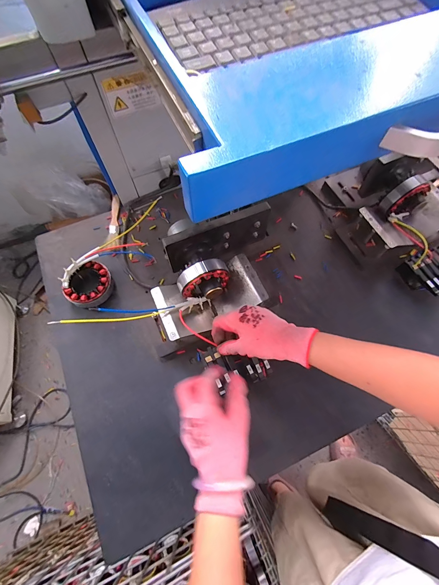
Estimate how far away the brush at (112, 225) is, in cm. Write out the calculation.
Opposite edges: (116, 194), (105, 246)
True span across the line of sight ≈ 11.5 cm
Apparent span = √((116 - 105)² + (246 - 194)²) = 53 px
Focal length ≈ 280 px
Distance = focal length · true span / apparent span = 280 · 11.5 / 53 = 60.8 cm
